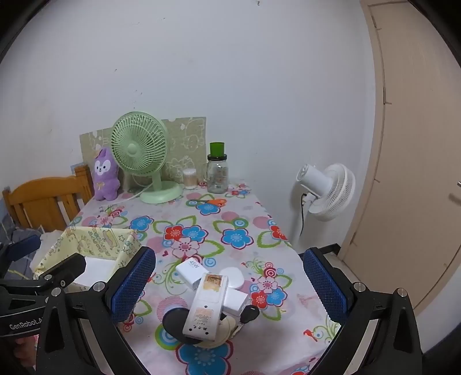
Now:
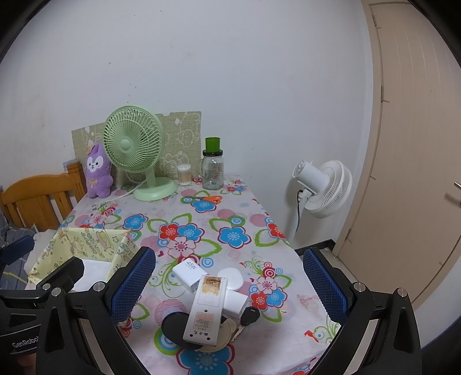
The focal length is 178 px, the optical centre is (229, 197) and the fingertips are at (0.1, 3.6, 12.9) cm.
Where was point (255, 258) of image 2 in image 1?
[256, 259]
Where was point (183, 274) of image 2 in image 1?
[185, 272]
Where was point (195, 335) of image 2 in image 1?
[194, 329]
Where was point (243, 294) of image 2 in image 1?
[243, 292]
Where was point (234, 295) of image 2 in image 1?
[234, 293]
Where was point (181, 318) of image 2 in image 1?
[181, 313]
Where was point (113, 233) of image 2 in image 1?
[119, 232]
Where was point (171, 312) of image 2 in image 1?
[171, 308]
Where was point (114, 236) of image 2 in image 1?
[120, 235]
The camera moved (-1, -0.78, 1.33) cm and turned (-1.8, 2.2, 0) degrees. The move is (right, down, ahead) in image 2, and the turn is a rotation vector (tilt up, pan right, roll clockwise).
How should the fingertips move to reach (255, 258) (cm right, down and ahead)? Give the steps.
In image 1: (256, 259)
Lens distortion: small
With the camera's turn undone = (256, 259) rotated by (1.8, -2.2, 0) degrees = (249, 253)
Disparity in x = 249 - 255 = -6 px, too small to triangulate
Depth ≈ 36.6 cm
Right of the camera ≈ 5.6 cm
Down from the camera ≈ 13.2 cm
From the fingertips = (right, down, depth) - fingertips = (5.6, 13.2, 36.6) - (0.1, 3.6, 12.9) = (5.5, 9.6, 23.7) cm
Between the fingers? no
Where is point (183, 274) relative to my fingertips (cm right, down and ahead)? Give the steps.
In image 1: (185, 272)
Lens distortion: small
With the camera's turn undone = (185, 272) rotated by (1.8, -2.2, 0) degrees = (178, 266)
Disparity in y = 266 - 274 = -8 px, too small to triangulate
Depth ≈ 29.2 cm
Right of the camera ≈ -8.3 cm
Down from the camera ≈ 13.9 cm
From the fingertips = (right, down, depth) - fingertips = (-8.3, 13.9, 29.2) - (0.1, 3.6, 12.9) = (-8.4, 10.3, 16.3) cm
Between the fingers? no
